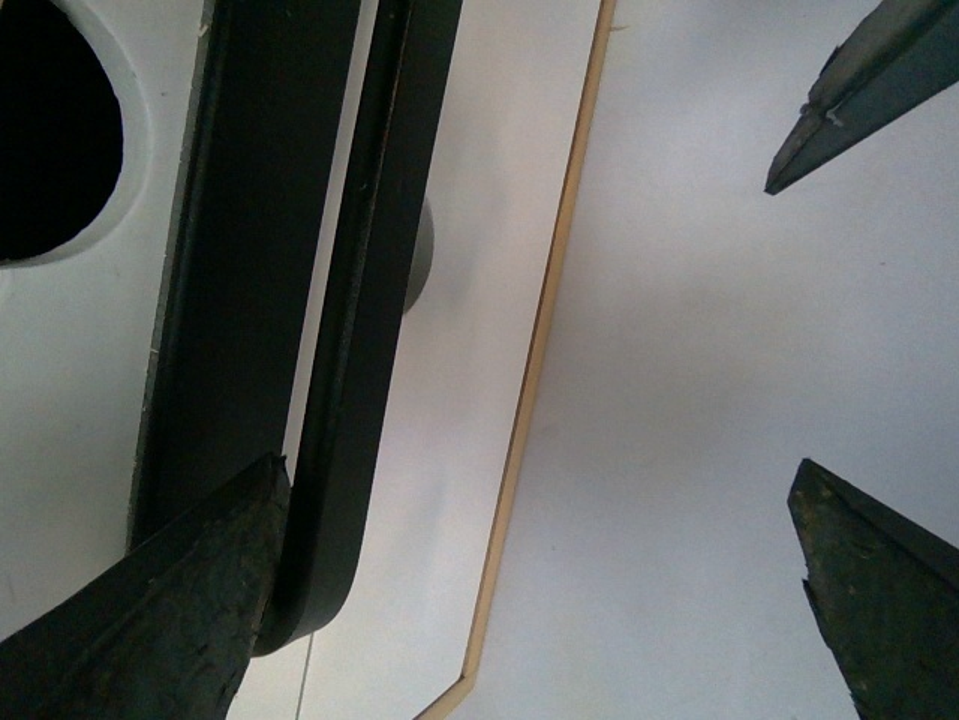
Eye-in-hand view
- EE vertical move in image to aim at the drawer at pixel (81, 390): Up.
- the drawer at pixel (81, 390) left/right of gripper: Left.
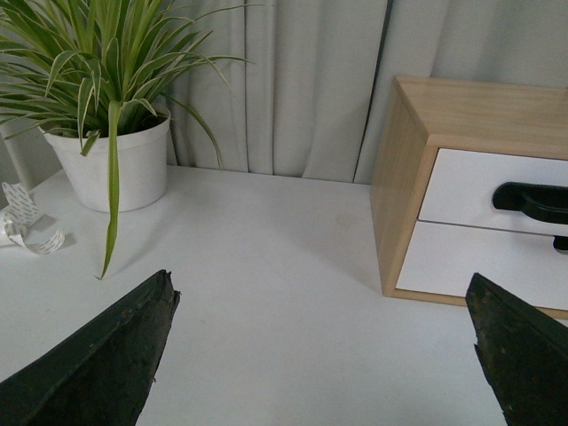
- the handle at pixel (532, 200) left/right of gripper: Right.
